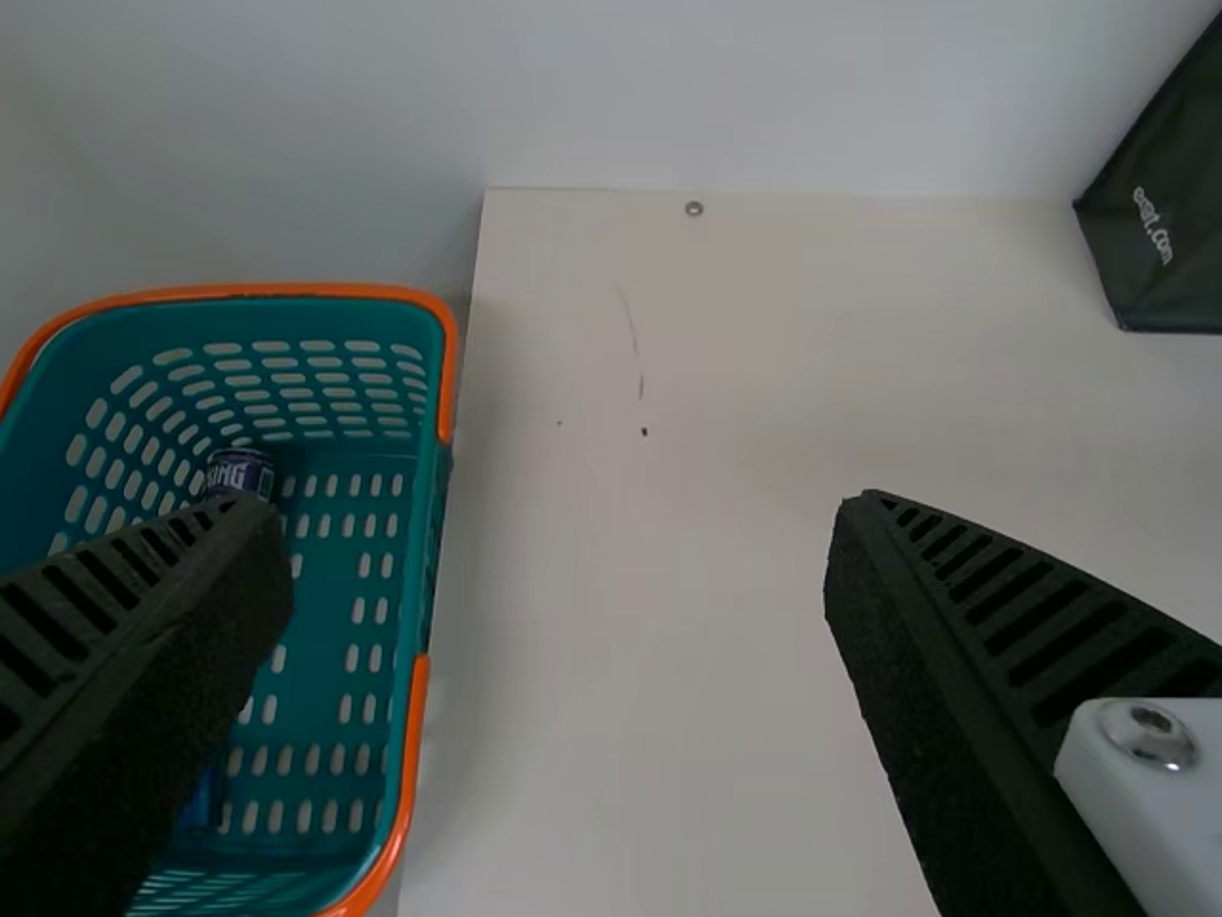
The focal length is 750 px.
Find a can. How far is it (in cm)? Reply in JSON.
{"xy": [235, 469], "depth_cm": 57.7}
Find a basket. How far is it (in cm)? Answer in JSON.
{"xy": [329, 377], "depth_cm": 56.5}
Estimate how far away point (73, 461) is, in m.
0.473
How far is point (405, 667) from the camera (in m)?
0.366
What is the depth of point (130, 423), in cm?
52.2
